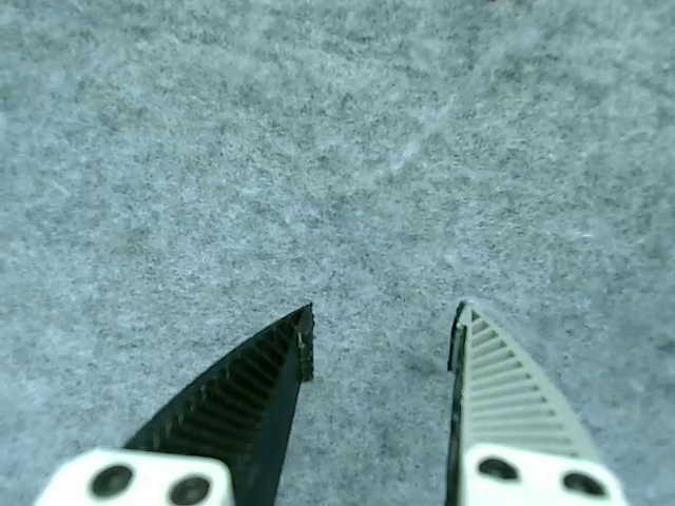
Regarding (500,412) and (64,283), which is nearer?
(500,412)

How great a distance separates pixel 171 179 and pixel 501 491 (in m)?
0.12

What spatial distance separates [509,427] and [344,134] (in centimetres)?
8.9

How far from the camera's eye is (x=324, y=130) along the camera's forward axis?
13.8 centimetres

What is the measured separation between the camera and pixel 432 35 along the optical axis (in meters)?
0.13

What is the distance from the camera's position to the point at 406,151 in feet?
0.46

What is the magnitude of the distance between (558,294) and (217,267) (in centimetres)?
10.6

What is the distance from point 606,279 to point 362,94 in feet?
0.31

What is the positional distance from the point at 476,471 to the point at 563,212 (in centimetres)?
9.5

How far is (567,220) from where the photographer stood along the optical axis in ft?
0.47

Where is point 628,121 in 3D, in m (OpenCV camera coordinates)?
(0.083, -0.038, 0.136)

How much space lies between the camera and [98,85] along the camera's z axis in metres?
0.14

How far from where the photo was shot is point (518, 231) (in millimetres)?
144

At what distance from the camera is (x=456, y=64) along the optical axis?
13.3 cm

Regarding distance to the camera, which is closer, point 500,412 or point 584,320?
point 500,412

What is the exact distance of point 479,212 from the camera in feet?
0.47

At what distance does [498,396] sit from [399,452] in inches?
3.09

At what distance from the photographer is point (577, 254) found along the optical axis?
0.476 ft

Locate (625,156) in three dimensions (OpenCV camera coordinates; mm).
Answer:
(83, -28, 138)

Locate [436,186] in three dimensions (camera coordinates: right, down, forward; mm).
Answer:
(29, -20, 141)
